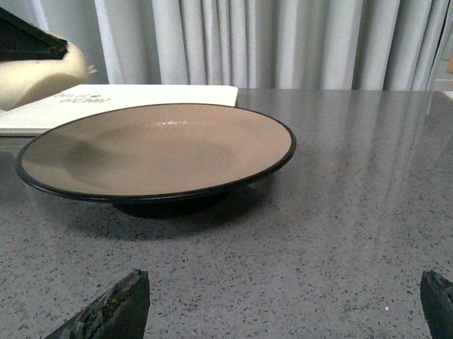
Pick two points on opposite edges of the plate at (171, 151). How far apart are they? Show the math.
Physical size ≈ 20.6 cm
Edges: (18, 162), (295, 144)
Size in the image = √((295 - 18)² + (162 - 144)²) = 278 px
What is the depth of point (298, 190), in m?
0.309
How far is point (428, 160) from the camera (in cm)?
37.0
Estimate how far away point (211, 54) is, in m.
0.667
